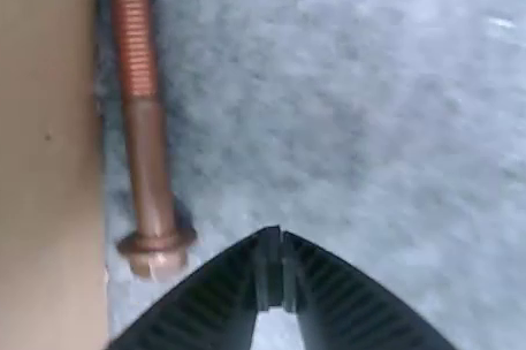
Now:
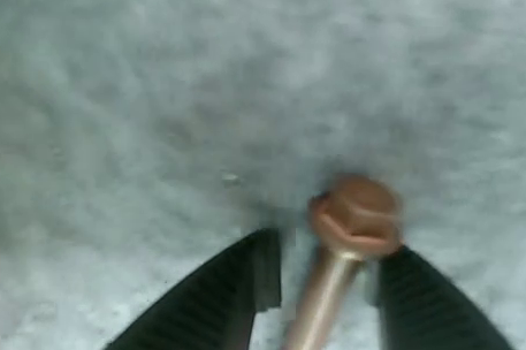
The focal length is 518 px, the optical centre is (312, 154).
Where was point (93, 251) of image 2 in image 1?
hidden
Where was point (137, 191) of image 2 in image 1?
hidden
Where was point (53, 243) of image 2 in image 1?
hidden
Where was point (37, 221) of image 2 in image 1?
hidden
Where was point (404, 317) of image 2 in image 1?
on the gripper
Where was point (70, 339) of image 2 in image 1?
out of view
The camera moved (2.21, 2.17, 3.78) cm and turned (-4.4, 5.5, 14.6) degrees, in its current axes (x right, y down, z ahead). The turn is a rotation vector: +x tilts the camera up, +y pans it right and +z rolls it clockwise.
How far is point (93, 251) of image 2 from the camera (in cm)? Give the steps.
In image 1: hidden, so can't triangulate
Depth: about 11.9 cm
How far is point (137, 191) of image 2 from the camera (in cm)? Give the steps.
In image 1: hidden, so can't triangulate
Depth: about 11.4 cm
